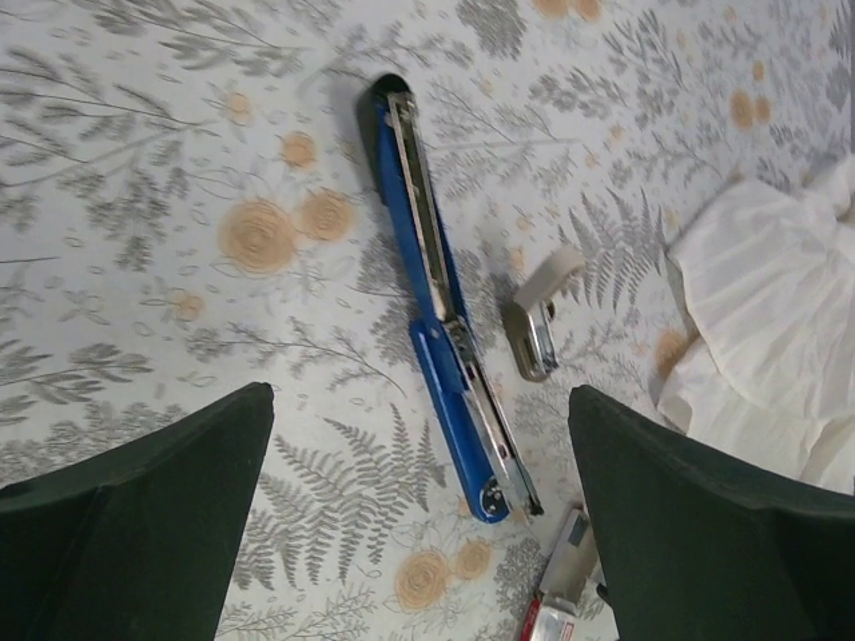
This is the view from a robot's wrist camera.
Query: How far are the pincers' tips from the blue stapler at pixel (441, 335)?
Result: That's about 0.164 meters.
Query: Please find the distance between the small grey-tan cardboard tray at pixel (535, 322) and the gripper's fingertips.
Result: Estimated at 0.219 meters.
